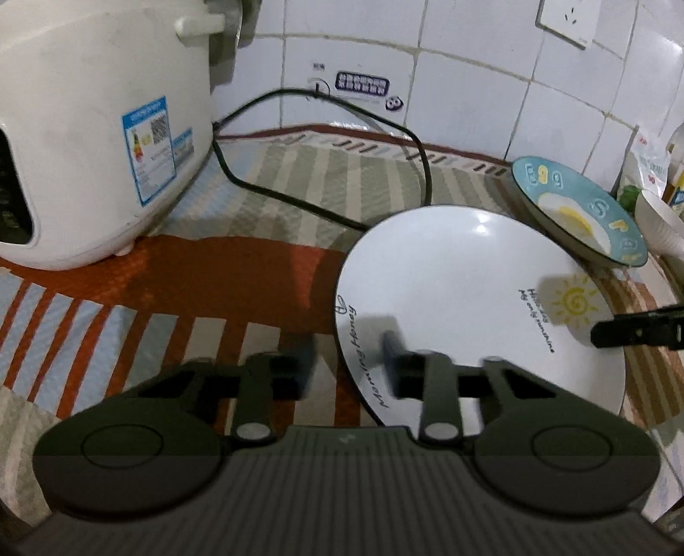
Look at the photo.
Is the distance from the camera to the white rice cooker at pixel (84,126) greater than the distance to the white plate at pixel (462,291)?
no
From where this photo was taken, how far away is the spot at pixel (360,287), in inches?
I'd say 7.3 inches.
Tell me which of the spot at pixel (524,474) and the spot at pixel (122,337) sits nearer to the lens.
The spot at pixel (524,474), it seems.
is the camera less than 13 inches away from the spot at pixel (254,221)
yes
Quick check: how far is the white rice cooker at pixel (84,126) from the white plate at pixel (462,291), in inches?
It comes to 10.4 inches.
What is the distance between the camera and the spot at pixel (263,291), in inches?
Approximately 8.0 inches.
